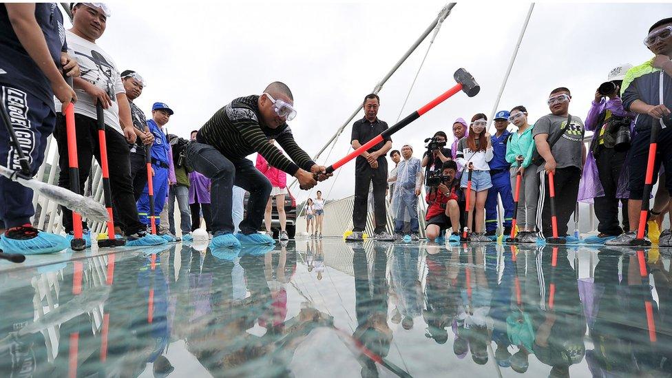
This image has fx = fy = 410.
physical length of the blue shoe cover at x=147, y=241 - 0.35 m
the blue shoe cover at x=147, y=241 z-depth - 3.68 m
